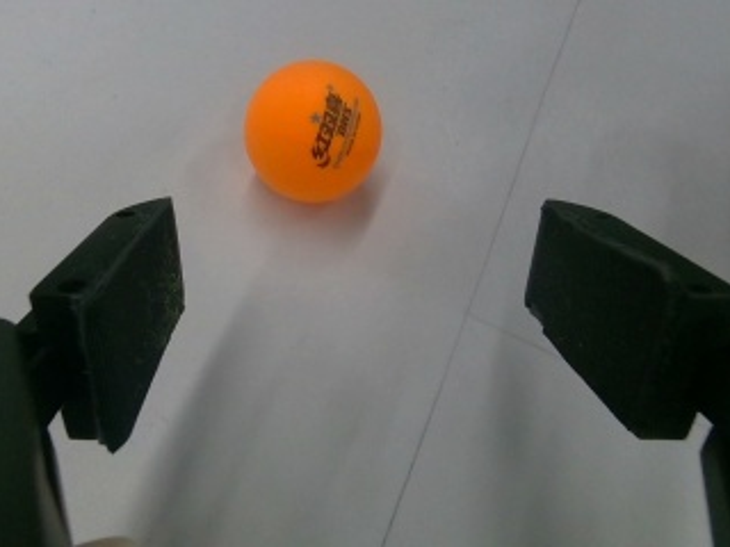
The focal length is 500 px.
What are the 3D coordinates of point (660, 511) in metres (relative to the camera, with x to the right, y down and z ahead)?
(0.075, 0.060, 0.131)

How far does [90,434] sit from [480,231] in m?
0.127

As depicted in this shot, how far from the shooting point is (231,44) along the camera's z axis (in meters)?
0.188

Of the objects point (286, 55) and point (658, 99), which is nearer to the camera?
point (286, 55)

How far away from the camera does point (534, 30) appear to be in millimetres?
229

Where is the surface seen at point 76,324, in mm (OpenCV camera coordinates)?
(-44, 8, 71)

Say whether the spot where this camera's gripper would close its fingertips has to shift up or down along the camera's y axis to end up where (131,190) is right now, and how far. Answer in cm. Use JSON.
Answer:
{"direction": "up", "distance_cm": 2.1}

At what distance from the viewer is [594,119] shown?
20.5 centimetres

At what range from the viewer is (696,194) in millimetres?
193

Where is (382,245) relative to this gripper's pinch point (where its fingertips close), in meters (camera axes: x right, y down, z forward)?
(0.009, -0.004, 0.047)

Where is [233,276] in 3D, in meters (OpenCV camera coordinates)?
(-0.038, 0.001, 0.139)

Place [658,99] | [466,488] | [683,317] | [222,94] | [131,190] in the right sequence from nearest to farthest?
[683,317], [466,488], [131,190], [222,94], [658,99]

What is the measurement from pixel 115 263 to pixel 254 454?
61 mm

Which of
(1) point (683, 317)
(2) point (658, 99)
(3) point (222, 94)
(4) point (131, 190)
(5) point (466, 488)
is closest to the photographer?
(1) point (683, 317)

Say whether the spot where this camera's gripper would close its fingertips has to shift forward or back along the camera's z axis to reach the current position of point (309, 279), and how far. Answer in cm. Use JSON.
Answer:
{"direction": "forward", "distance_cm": 3.6}

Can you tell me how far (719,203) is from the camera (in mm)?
193

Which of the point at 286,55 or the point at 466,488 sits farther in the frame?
the point at 286,55

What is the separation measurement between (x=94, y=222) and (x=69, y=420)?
77mm

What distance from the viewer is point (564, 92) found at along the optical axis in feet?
0.690

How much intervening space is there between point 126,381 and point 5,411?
1.06 inches

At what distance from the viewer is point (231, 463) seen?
11.5 cm

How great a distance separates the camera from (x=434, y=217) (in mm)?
164

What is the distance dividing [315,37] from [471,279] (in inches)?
4.69

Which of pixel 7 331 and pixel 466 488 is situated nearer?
pixel 7 331

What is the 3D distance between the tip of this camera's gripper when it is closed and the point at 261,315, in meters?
0.040

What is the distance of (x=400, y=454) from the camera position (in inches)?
4.91

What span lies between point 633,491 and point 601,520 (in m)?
0.013
